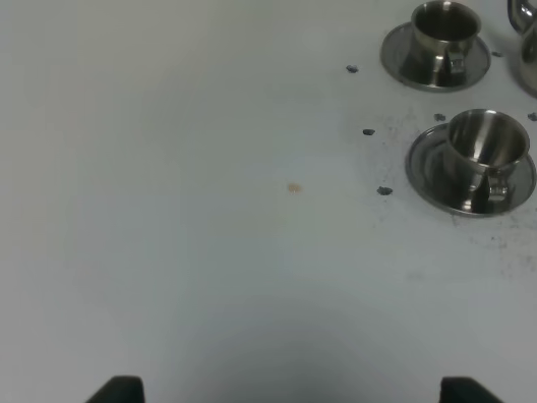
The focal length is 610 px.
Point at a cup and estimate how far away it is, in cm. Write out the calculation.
Location: (488, 142)
Edges: (470, 193), (497, 112)
Size in the image = √((497 − 470)² + (193 − 112)²) = 85 px
Physical size ≈ 6.4 cm
Distance from the camera = focal length × physical size ÷ size in the image = 610 × 6.4 ÷ 85 = 45.9 cm
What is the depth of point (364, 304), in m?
0.41
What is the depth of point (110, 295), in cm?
41.5
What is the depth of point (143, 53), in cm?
55.6
